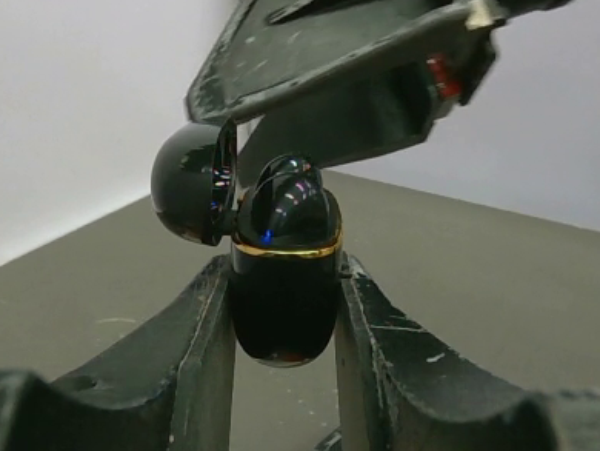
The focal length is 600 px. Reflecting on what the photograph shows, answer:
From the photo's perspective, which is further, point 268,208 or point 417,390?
point 268,208

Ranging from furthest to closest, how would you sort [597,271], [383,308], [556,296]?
[597,271] > [556,296] > [383,308]

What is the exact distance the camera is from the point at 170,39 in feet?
2.820

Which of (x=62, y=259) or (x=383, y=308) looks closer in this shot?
(x=383, y=308)

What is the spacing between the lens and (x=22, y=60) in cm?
68.7

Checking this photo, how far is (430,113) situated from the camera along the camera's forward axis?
0.230m

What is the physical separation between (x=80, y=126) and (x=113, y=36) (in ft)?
0.423

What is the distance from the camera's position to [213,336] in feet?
0.318

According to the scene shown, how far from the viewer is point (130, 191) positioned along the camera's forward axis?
86.8 centimetres

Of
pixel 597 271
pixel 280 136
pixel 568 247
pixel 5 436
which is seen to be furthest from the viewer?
pixel 568 247

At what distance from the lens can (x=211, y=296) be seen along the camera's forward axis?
0.380ft

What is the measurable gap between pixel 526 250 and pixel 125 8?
0.595 meters

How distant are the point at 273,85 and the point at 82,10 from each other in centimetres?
66.8

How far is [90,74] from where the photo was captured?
767mm

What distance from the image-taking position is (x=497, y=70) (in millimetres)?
768

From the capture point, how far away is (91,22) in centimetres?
74.9

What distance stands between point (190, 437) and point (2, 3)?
2.341ft

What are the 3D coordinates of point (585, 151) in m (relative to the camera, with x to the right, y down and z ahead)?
(0.352, -0.092, 0.745)

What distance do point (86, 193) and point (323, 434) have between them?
0.507 m

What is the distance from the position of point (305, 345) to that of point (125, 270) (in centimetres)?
58.9

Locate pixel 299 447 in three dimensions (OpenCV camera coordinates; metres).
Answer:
(-0.001, 0.162, 0.448)

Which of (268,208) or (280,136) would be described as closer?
(268,208)

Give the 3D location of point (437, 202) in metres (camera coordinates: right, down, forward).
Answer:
(0.183, -0.032, 0.809)
